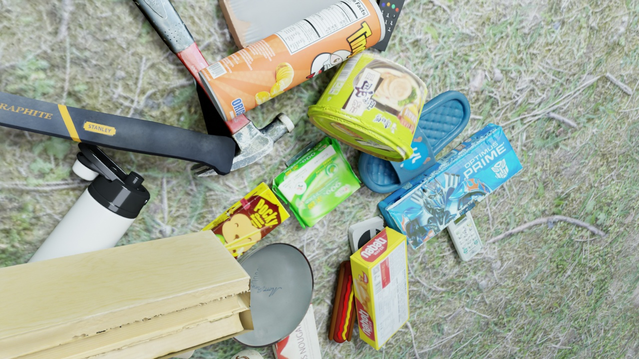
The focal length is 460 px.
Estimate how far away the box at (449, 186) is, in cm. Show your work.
Endpoints: (391, 228), (509, 142)
Physical span ≈ 23.9 cm
Apparent span = sqrt((509 - 391)^2 + (228 - 142)^2) = 146 px
Distance from the camera = focal length * physical span / apparent span = 460 * 23.9 / 146 = 75.3 cm
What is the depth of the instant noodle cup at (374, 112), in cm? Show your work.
Endpoints: (310, 106), (410, 155)
Physical span ≈ 14.5 cm
Apparent span = sqrt((410 - 310)^2 + (155 - 106)^2) = 111 px
Distance from the camera = focal length * physical span / apparent span = 460 * 14.5 / 111 = 60.1 cm
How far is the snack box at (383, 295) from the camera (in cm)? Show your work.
Endpoints: (377, 233), (383, 344)
Physical span ≈ 18.3 cm
Apparent span = sqrt((383 - 377)^2 + (344 - 233)^2) = 111 px
Distance from the camera = focal length * physical span / apparent span = 460 * 18.3 / 111 = 75.8 cm
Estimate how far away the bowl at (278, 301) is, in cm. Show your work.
Endpoints: (273, 243), (273, 344)
Physical span ≈ 14.6 cm
Apparent span = 344 - 243 = 101 px
Distance from the camera = focal length * physical span / apparent span = 460 * 14.6 / 101 = 66.5 cm
